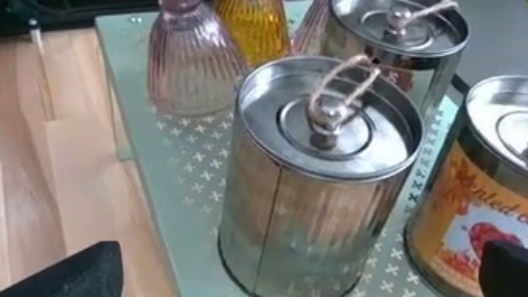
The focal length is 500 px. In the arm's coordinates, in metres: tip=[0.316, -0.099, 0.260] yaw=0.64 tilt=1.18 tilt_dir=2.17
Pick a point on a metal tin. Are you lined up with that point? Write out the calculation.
Metal tin: pixel (314, 179)
Spot straight below the gripper: below the image
Gap right in the image ~ 0.010 m
Gap up in the image ~ 0.064 m
Image right, in the arm's axes = (cos(yaw), sin(yaw)) = (cos(0.64), sin(0.64)) = (0.802, 0.597)
Image up, in the arm's axes = (-sin(yaw), cos(yaw)) = (-0.597, 0.802)
Move = gap right * image right + gap up * image up = 0.010 * (0.802, 0.597) + 0.064 * (-0.597, 0.802) = (-0.030, 0.057) m
Target = tip + move = (0.316, -0.099) + (-0.030, 0.057) = (0.286, -0.042) m
Distance to move = sqrt((-0.030)**2 + 0.057**2) = 0.064 m
Lined up (within 0.02 m)? 0.064 >= 0.02, so no
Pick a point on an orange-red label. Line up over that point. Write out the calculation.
Orange-red label: pixel (474, 212)
Spot straight below the gripper: below the image
Gap right in the image ~ 0.086 m
Gap up in the image ~ 0.080 m
Image right, in the arm's axes = (cos(yaw), sin(yaw)) = (cos(0.64), sin(0.64)) = (0.802, 0.597)
Image up, in the arm's axes = (-sin(yaw), cos(yaw)) = (-0.597, 0.802)
Move = gap right * image right + gap up * image up = 0.086 * (0.802, 0.597) + 0.080 * (-0.597, 0.802) = (0.021, 0.116) m
Target = tip + move = (0.316, -0.099) + (0.021, 0.116) = (0.337, 0.017) m
Distance to move = sqrt(0.021**2 + 0.116**2) = 0.118 m
Lined up to begin with (within 0.02 m)? 0.118 >= 0.02, so no
